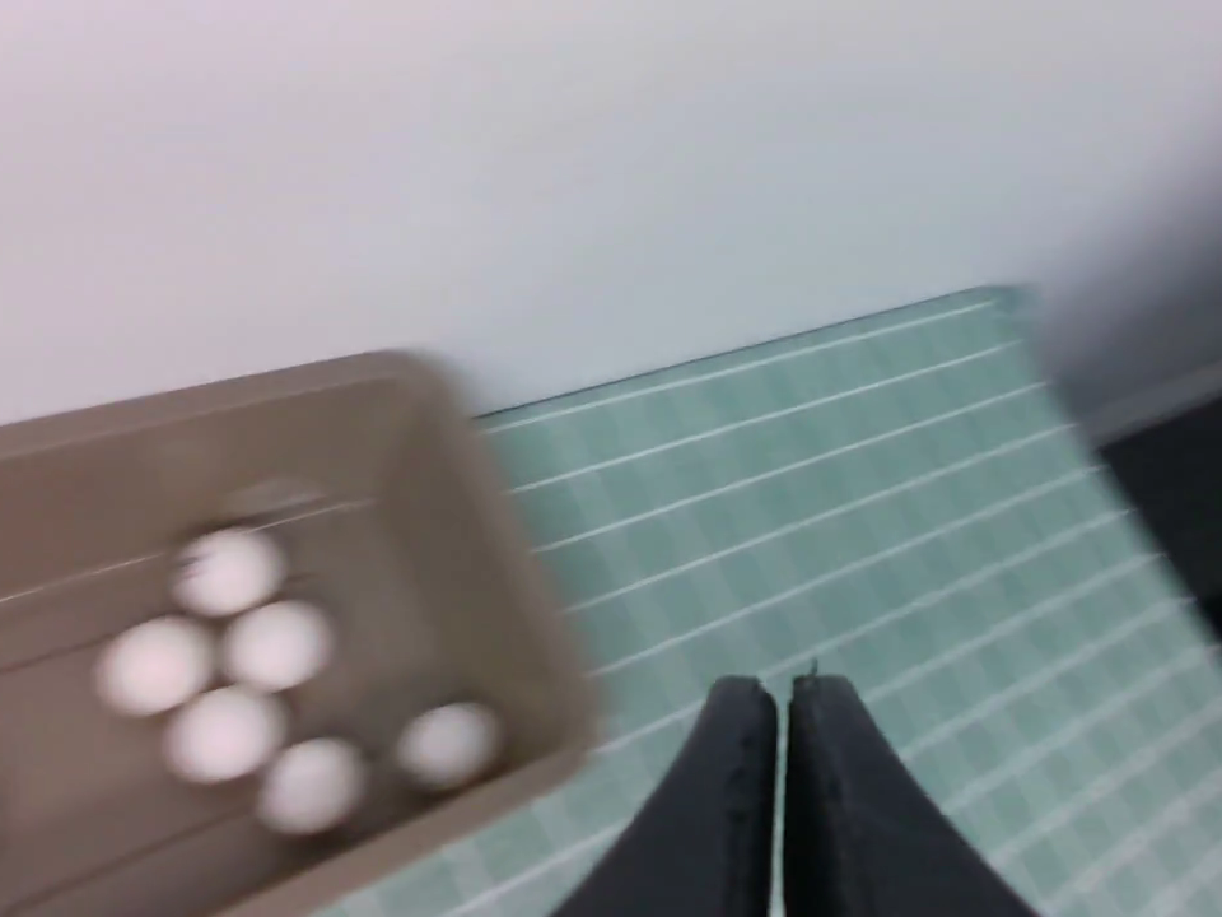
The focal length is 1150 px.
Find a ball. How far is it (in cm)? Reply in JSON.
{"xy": [153, 670], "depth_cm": 47.4}
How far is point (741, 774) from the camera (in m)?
0.092
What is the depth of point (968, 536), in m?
0.734
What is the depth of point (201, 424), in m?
0.460
